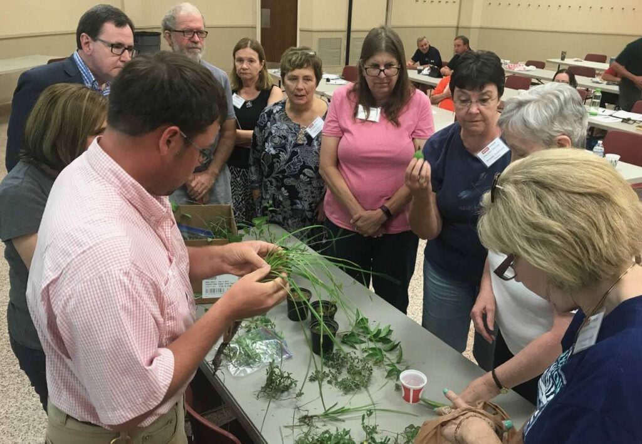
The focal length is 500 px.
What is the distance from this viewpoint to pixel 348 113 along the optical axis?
93.7 inches

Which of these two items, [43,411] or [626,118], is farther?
[626,118]

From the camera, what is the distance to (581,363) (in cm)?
90

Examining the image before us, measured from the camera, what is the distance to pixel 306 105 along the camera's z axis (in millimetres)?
2641

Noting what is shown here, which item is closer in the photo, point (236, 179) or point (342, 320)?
point (342, 320)

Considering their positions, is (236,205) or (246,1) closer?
(236,205)

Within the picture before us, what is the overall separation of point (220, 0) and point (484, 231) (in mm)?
10094

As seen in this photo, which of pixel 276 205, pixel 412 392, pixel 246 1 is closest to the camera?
pixel 412 392

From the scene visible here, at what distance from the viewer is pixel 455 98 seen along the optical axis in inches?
76.9

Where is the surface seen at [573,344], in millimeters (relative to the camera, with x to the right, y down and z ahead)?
(528, 257, 1037)

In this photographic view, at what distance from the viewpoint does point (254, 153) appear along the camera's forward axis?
276 cm

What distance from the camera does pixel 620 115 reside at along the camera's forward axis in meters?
5.08

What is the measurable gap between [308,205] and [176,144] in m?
1.66

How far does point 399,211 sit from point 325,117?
638mm

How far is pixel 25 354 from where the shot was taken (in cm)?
159

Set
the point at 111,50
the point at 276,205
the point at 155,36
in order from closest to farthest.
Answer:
the point at 111,50
the point at 276,205
the point at 155,36

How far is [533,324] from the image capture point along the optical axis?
1.57 metres

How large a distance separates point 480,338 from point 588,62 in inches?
352

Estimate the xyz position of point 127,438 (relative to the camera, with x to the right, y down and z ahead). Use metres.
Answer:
(-0.43, 0.48, 1.11)

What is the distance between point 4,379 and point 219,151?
1.66 m

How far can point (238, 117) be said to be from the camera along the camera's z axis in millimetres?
3143

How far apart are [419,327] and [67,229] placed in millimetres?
1250

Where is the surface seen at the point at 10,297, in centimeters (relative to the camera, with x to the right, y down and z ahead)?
(-99, 24, 158)
